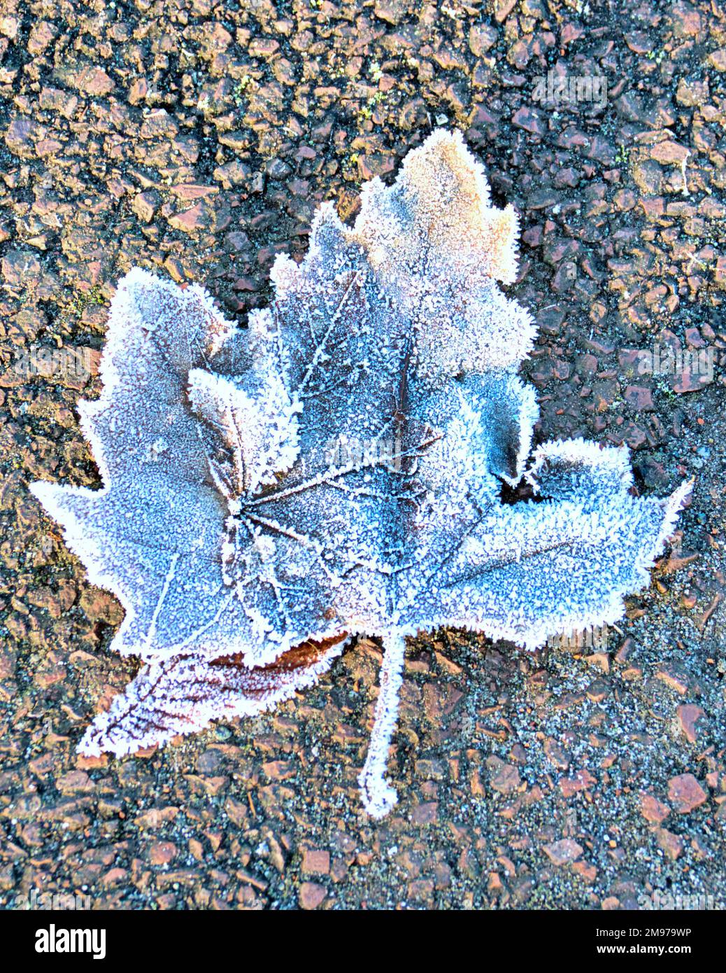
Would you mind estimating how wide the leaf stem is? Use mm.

4 mm

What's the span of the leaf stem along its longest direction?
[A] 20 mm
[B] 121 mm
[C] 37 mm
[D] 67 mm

[C]

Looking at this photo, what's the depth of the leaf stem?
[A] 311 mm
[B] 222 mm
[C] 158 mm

[B]

